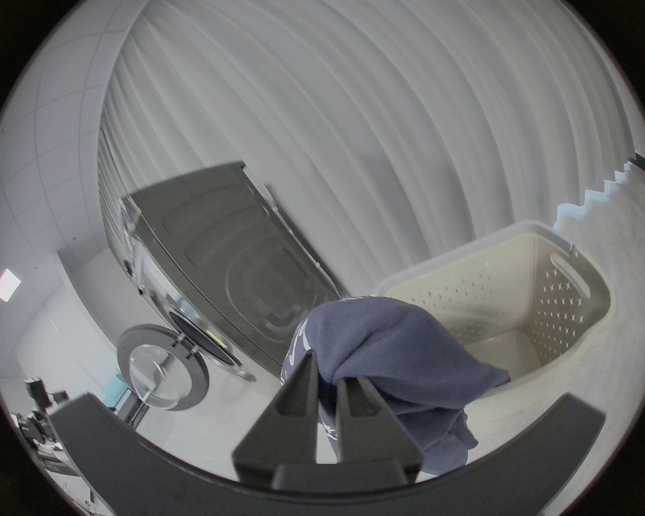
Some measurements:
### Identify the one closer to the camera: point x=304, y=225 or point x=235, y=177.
Point x=235, y=177

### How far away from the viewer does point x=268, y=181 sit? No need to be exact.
659 mm

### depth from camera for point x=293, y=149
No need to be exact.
620 mm

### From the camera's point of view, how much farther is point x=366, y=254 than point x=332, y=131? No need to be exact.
204 mm

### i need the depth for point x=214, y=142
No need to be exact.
644 mm

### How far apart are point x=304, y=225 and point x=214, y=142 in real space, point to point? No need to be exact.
598 mm

